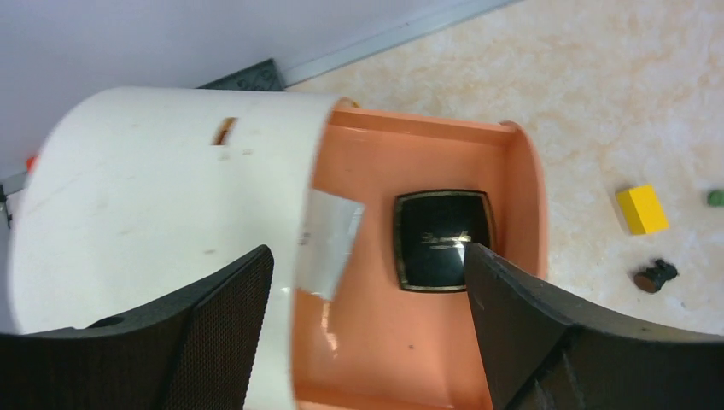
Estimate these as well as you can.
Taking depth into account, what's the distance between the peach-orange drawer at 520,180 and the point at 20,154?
59.4 centimeters
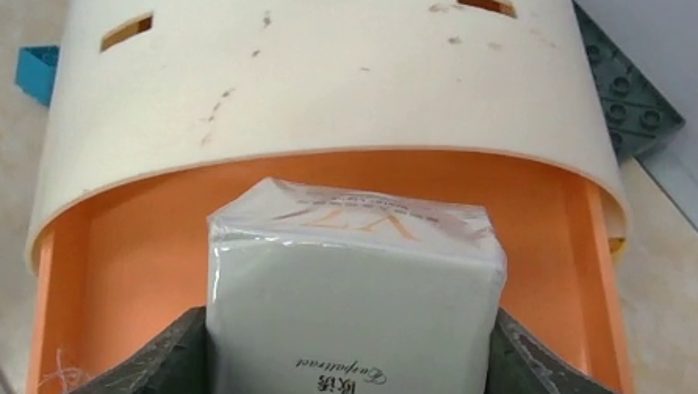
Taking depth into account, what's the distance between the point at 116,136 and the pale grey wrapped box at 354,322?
10.9 centimeters
